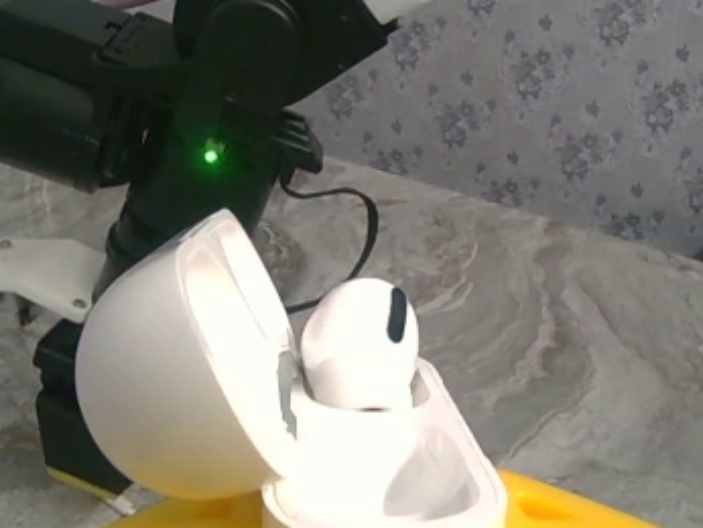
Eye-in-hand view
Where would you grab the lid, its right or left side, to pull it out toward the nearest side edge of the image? left
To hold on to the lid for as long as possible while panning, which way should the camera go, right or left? left
